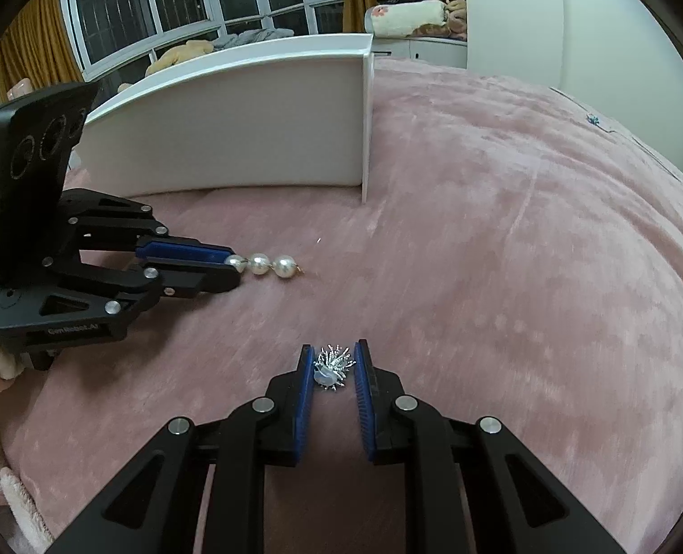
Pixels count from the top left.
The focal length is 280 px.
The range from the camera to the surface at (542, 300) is 110 millimeters.
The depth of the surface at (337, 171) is 178 millimeters.
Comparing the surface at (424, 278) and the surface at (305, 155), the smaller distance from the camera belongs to the surface at (424, 278).
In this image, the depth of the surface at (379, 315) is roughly 121 millimeters.
